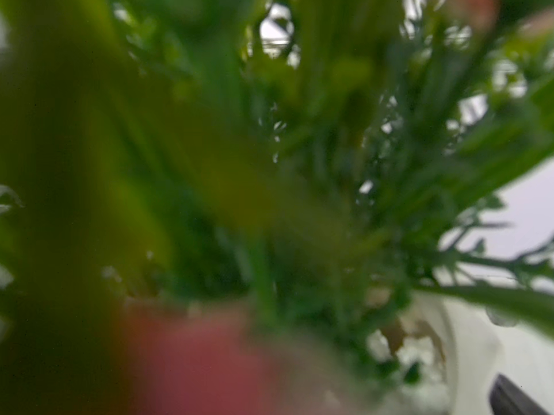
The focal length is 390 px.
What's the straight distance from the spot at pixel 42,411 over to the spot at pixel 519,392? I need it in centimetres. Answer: roughly 10 centimeters
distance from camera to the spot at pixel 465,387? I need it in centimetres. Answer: roughly 9 centimeters
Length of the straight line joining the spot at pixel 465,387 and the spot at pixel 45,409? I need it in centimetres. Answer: roughly 9 centimeters
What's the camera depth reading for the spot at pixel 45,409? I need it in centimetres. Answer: roughly 8 centimeters
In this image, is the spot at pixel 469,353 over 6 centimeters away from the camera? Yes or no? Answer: yes
